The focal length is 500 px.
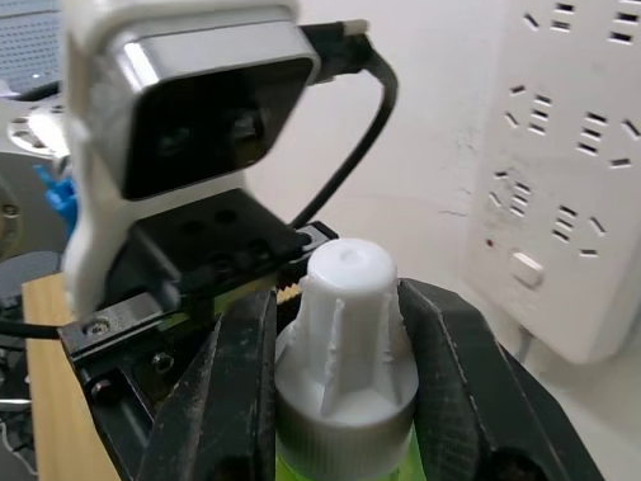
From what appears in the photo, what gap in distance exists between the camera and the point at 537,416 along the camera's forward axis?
0.216 ft

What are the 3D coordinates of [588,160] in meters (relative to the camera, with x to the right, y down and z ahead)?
(0.110, -0.033, 0.208)

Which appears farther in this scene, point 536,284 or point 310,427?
point 536,284

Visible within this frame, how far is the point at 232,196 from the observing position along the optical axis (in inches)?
5.72

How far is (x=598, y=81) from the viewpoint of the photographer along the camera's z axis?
19.6cm

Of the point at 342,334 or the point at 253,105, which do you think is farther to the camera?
the point at 253,105

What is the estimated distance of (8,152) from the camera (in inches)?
6.84

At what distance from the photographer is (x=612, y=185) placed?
204mm

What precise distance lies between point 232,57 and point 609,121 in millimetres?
166

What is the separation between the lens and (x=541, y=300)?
25.1cm

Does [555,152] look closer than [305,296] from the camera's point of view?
No

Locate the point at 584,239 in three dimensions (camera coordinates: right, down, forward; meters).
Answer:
(0.115, 0.000, 0.221)

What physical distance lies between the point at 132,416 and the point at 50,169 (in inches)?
4.43

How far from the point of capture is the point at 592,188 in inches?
8.32

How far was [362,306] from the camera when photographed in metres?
0.077

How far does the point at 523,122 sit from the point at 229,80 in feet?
0.574

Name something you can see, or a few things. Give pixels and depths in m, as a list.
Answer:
- white ribbed cap (347, 328): 0.078 m

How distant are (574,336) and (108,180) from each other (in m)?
0.219
